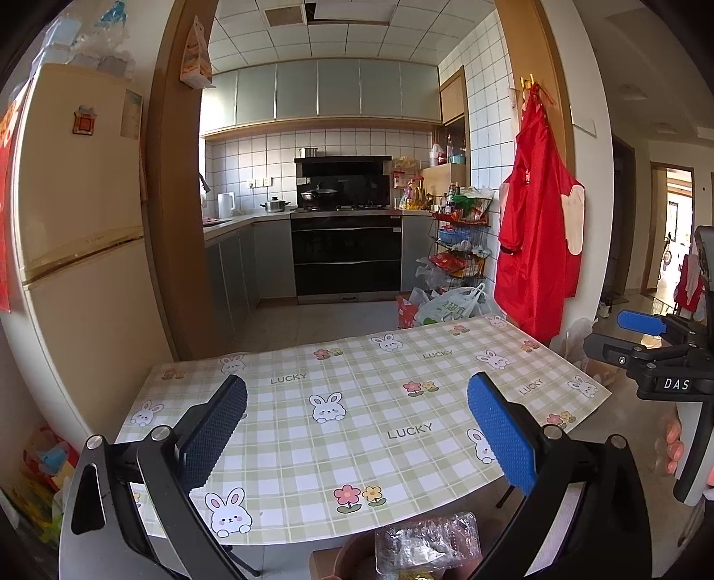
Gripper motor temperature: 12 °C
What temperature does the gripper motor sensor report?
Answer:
The gripper motor temperature is 12 °C.
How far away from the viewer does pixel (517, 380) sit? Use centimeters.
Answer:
59 centimeters
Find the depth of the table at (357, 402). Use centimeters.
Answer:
58 centimeters
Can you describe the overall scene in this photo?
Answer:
A table with a checked cloth showing rabbits and flowers stands in front of an open doorway to a kitchen. The kitchen has grey cabinets, white wall tiles and a black stove, with a fridge to the left of the doorway and a red apron hanging to the right. Black gripper parts with blue and dark pads reach in from the bottom and right edges.
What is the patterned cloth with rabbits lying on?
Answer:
The table.
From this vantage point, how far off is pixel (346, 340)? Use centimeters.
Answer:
84 centimeters
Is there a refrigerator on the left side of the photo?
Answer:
Yes, there is.
